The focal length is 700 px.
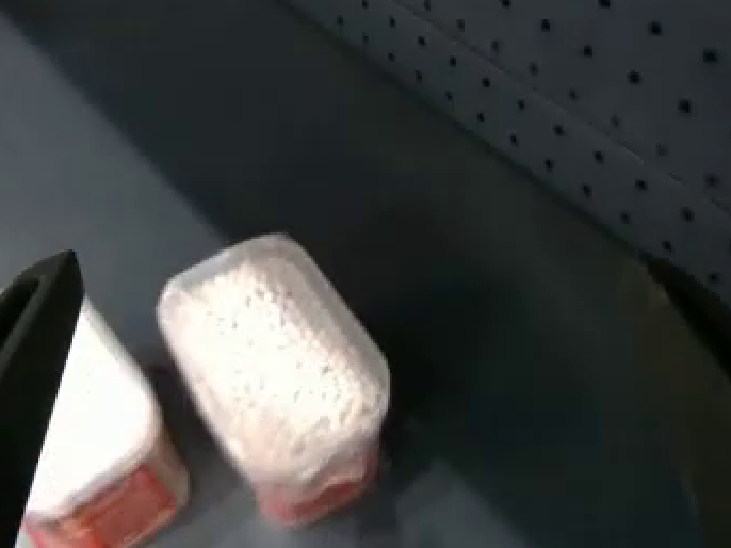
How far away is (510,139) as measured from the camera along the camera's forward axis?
0.39 m

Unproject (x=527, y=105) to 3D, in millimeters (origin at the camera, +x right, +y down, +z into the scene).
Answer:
(80, -85, 371)

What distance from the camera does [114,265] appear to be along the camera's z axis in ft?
1.21

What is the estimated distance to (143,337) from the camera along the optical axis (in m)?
0.34

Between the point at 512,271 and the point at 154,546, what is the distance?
0.693ft

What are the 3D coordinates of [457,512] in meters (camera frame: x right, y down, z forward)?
(0.036, 0.096, 0.285)

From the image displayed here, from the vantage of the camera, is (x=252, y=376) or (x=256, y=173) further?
(x=256, y=173)

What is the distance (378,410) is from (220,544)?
98 millimetres

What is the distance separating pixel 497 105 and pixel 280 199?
0.13 metres

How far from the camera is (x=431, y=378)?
12.79 inches

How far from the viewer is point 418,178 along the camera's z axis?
0.40m

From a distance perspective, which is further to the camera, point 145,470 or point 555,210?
point 555,210

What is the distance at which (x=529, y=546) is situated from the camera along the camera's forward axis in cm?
27.8

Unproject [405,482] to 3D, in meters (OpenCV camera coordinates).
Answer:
(0.016, 0.086, 0.292)

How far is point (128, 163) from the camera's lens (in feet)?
1.36

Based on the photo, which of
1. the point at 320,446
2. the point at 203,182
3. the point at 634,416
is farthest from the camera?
the point at 203,182

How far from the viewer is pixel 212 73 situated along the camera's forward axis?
46.4 cm

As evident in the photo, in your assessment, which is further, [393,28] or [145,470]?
[393,28]

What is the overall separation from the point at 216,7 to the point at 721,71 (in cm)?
34.5

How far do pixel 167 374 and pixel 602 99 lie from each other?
0.24 m

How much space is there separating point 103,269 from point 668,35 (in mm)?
284

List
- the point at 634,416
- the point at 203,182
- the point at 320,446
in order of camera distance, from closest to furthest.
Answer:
the point at 320,446 → the point at 634,416 → the point at 203,182

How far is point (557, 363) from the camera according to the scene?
0.33m
